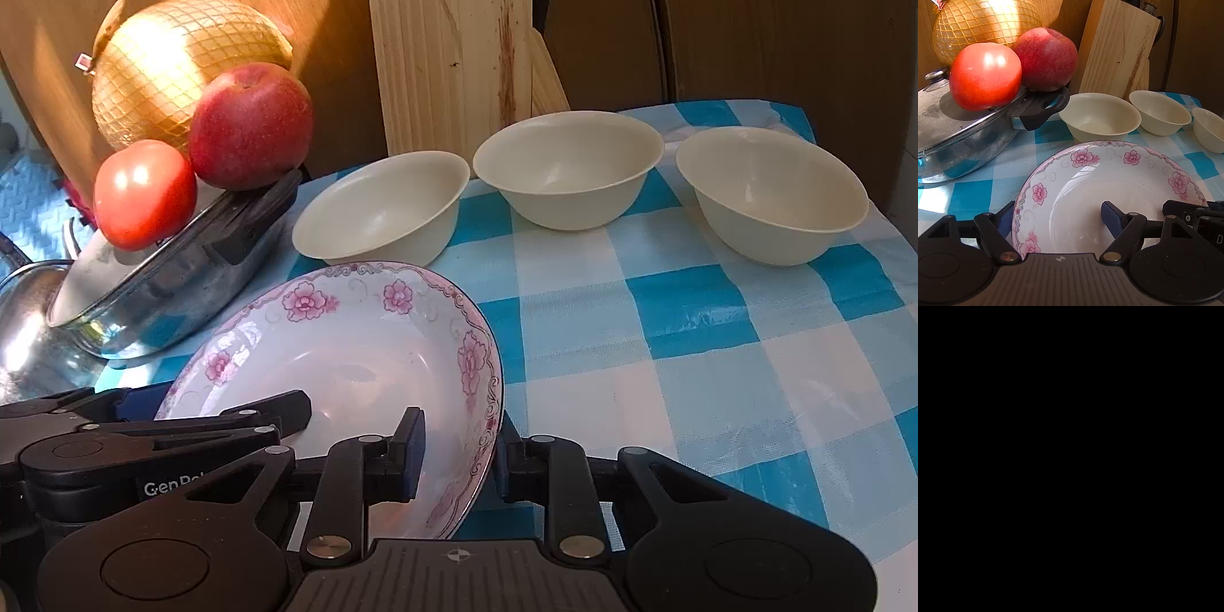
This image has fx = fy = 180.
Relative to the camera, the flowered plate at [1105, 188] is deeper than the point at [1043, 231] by 0.04 metres.
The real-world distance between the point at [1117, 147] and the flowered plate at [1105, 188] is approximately 0.05 metres.
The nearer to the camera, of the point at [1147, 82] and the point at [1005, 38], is the point at [1005, 38].
